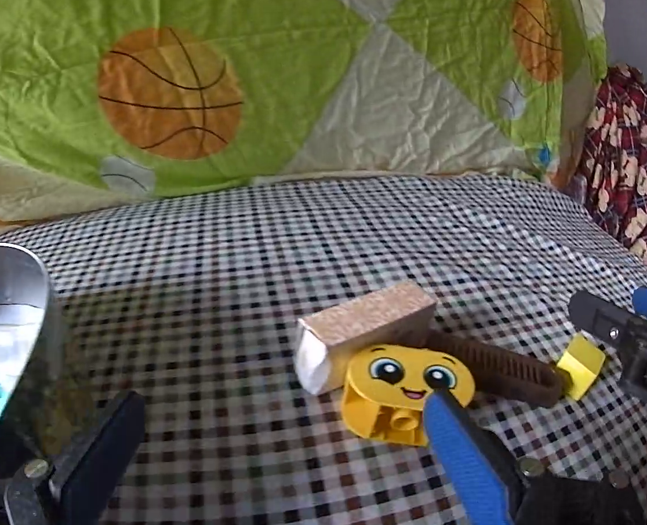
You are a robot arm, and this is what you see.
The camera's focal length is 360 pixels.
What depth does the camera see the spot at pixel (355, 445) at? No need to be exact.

Roughly 15 cm.

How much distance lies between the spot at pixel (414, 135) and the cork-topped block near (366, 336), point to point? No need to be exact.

roughly 36 cm

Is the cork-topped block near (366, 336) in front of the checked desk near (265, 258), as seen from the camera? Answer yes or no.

yes

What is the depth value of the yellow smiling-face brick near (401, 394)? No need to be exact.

The yellow smiling-face brick near (401, 394) sits about 15 cm away.

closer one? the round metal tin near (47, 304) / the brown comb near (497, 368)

The round metal tin, it seems.

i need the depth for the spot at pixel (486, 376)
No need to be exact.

The spot at pixel (486, 376) sits about 18 cm away.

